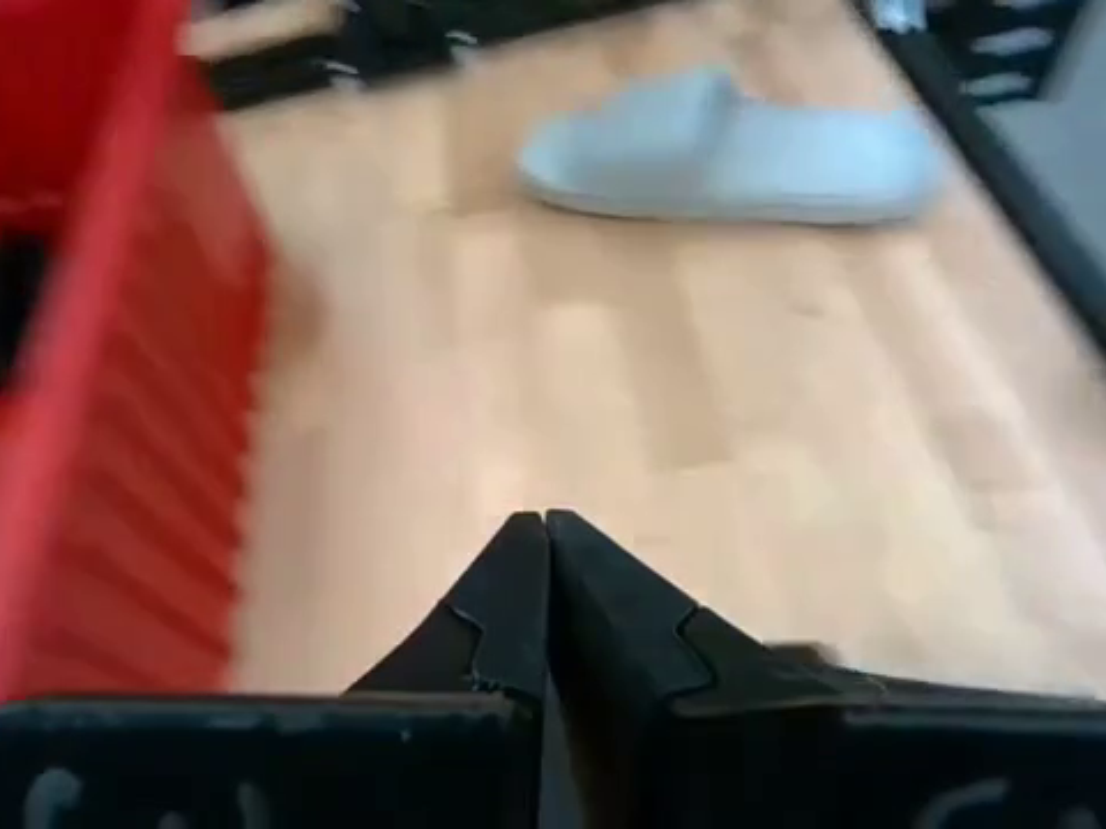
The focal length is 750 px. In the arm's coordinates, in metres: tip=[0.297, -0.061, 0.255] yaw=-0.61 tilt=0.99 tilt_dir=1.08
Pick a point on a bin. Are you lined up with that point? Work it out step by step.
Bin: pixel (17, 567)
Going straight down, the gripper lands at: (591, 817)
Error right in the image ≈ -0.150 m
Error up in the image ≈ 0.040 m
Image right, in the arm's axes = (cos(yaw), sin(yaw)) = (cos(-0.61), sin(-0.61)) = (0.820, -0.573)
Image up, in the arm's axes = (-sin(yaw), cos(yaw)) = (0.573, 0.820)
Move = error right × image right + error up × image up = -0.150 × (0.820, -0.573) + 0.040 × (0.573, 0.820) = (-0.100, 0.119) m
Target = tip + move = (0.297, -0.061) + (-0.100, 0.119) = (0.197, 0.058) m
Distance to move = √((-0.100)² + 0.119²) = 0.155 m
Lined up (within 0.02 m)? 0.155 ≥ 0.02, so no
